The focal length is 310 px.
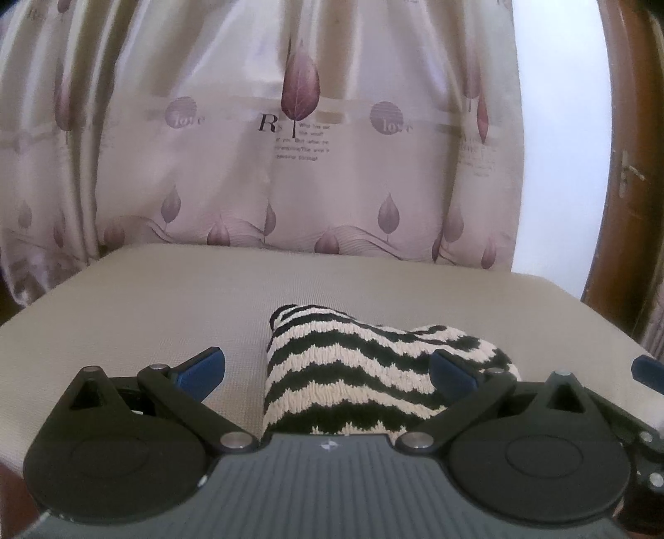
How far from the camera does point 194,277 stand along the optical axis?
1.686 ft

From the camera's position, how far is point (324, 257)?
698 millimetres

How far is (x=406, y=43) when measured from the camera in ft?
1.78

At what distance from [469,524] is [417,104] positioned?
0.74 metres

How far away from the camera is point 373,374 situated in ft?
0.69

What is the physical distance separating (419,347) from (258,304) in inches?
10.38

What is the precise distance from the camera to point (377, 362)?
0.23 metres

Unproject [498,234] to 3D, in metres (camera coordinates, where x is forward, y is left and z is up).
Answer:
(0.735, -0.448, 0.118)

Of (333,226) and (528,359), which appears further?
(333,226)

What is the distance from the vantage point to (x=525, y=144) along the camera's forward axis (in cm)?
65.6

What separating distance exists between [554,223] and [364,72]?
0.69 metres

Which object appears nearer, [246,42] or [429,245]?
[246,42]

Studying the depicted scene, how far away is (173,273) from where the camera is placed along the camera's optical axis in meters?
0.52

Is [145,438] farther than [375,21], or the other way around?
[375,21]

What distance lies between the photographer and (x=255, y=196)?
66.3 cm

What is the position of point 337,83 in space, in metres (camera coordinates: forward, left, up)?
(0.551, -0.014, 0.405)

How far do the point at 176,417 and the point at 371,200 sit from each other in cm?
67.4

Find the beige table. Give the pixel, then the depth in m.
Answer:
(145, 315), 0.368 m
